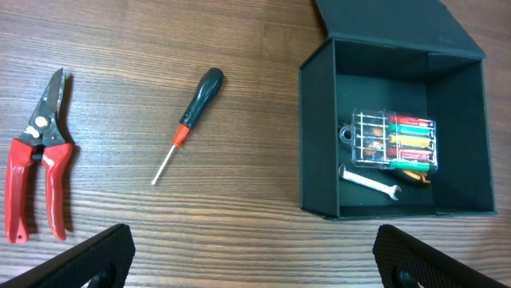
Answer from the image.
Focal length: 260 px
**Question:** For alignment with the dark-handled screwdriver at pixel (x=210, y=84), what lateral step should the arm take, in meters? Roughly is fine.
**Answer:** 0.05 meters to the left, more or less.

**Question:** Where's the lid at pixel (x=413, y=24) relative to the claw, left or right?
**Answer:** That's right.

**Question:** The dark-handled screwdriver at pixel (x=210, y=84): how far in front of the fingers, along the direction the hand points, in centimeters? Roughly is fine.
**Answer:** Close to 22 centimeters.

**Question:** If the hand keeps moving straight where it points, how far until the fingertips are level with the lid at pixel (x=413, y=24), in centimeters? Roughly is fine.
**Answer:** Roughly 26 centimeters.

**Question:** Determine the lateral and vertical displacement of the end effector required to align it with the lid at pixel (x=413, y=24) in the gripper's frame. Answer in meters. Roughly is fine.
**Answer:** Go 0.19 meters to the right and 0.07 meters up.

